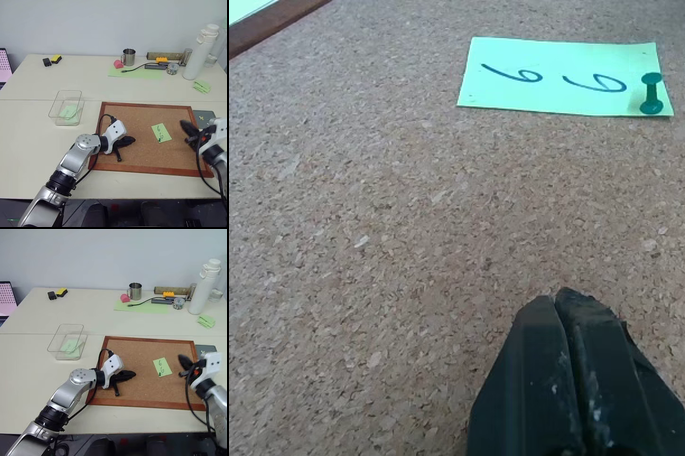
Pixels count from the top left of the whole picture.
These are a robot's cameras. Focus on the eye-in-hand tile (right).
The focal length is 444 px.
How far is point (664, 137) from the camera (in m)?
0.150
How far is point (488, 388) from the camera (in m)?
0.077
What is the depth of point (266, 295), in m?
0.110
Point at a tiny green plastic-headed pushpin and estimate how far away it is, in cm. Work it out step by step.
Position in the image: (650, 94)
Edges: (651, 72), (651, 114)
Span in the image = 114 - 72 = 42 px
Real span ≈ 1.4 cm
Depth = focal length * real span / span in the image = 444 * 1.4 / 42 = 14.8 cm
